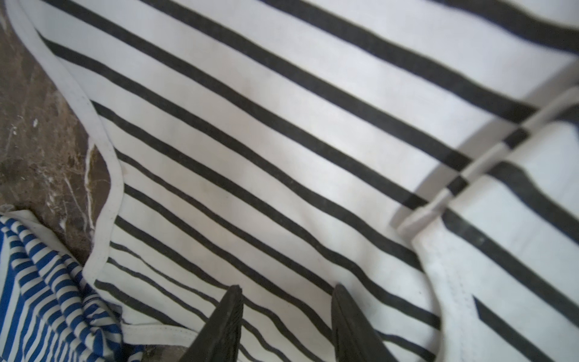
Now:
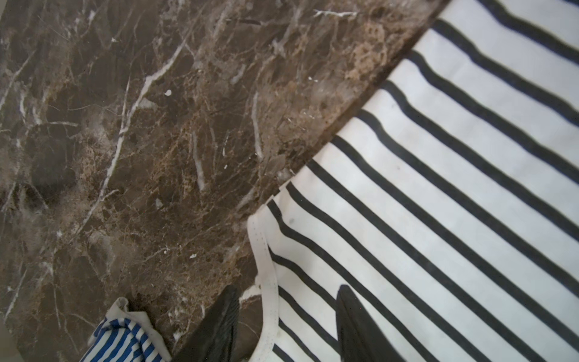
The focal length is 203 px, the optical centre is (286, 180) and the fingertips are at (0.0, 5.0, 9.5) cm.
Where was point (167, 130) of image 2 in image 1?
out of view
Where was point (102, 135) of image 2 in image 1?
out of view
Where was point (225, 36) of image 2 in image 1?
out of view
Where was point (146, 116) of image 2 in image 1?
out of view
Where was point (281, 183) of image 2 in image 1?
out of view
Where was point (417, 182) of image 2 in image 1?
out of view
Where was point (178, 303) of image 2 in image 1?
[48, 187]
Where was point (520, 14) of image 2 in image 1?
out of view
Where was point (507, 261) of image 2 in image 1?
out of view
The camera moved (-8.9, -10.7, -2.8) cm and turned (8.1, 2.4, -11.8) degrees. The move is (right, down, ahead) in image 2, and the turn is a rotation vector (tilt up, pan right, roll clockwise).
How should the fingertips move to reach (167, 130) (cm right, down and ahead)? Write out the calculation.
In image 1: out of view, so can't triangulate
Estimated depth ≈ 16.0 cm
Right of the camera ≈ -9.5 cm
Down from the camera ≈ -3.7 cm
Offset = (right, down, depth) − fingertips = (-9.5, -3.7, 16.0) − (0.0, 5.0, 9.5) = (-9.5, -8.7, 6.5) cm
Between the fingers? no
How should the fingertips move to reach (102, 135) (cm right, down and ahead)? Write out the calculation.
In image 1: out of view, so can't triangulate
Estimated depth ≈ 18.1 cm
Right of the camera ≈ -16.6 cm
Down from the camera ≈ -3.8 cm
Offset = (right, down, depth) − fingertips = (-16.6, -3.8, 18.1) − (0.0, 5.0, 9.5) = (-16.6, -8.8, 8.6) cm
Between the fingers? no
